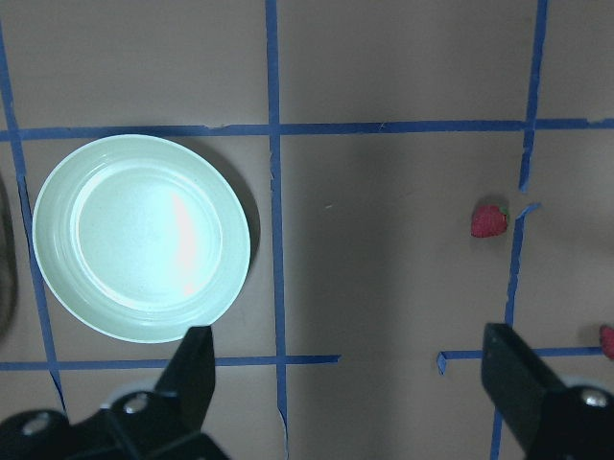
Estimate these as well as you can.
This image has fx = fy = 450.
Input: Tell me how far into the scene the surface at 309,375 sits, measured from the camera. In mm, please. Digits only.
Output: 481
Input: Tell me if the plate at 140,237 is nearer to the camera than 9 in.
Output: no
